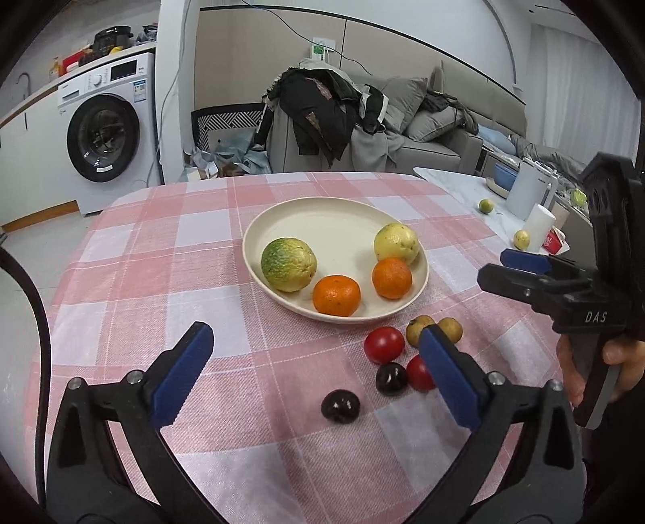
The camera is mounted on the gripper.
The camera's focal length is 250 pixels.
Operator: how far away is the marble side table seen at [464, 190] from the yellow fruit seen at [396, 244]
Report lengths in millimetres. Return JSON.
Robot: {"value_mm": 750}
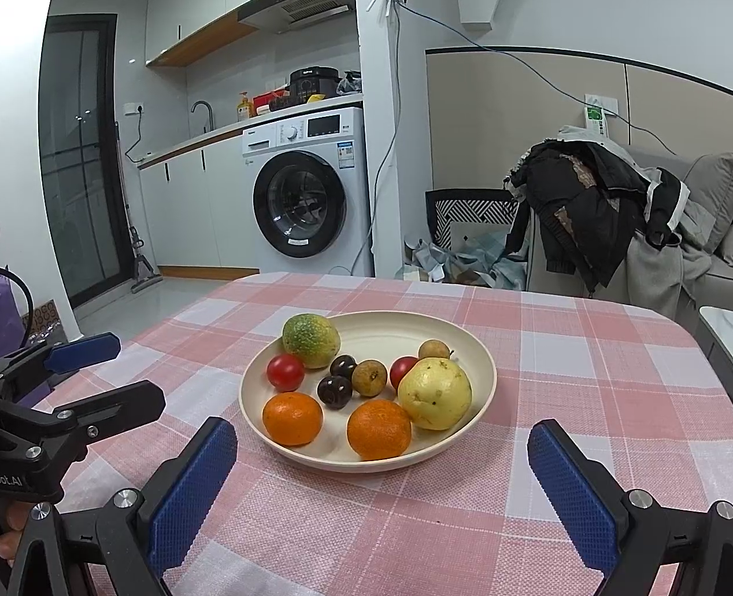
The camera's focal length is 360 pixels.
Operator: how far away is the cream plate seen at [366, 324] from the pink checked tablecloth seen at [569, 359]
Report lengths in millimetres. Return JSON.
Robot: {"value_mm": 195}
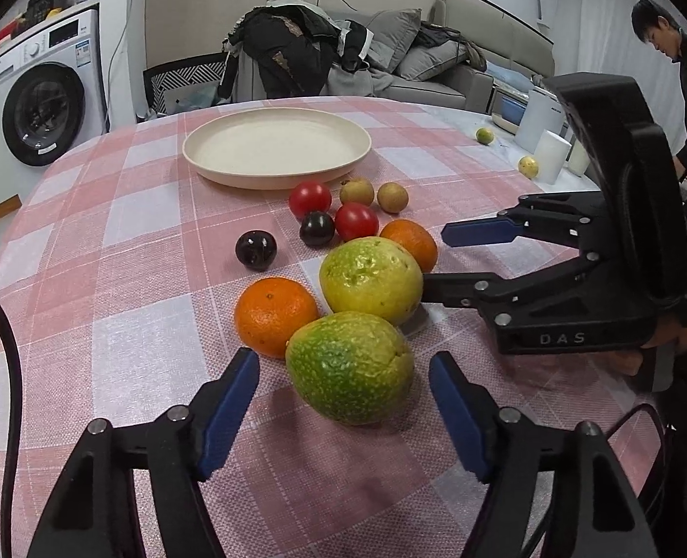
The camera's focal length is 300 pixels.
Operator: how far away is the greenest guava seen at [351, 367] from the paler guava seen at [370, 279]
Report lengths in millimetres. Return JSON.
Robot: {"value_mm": 46}
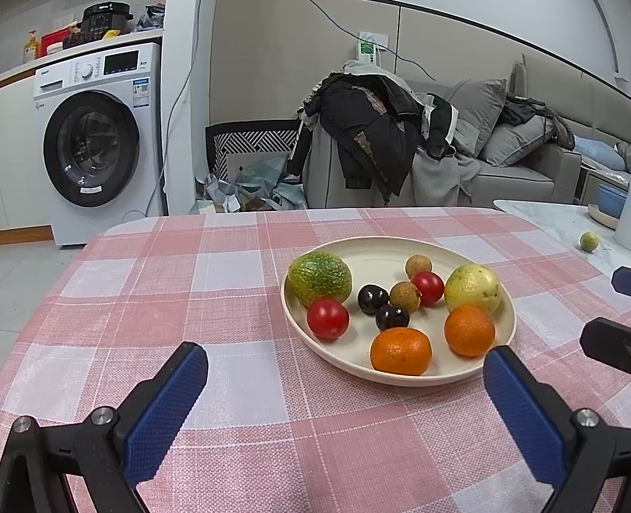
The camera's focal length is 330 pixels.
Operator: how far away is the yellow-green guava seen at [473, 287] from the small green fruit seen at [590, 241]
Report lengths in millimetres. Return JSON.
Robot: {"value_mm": 603}
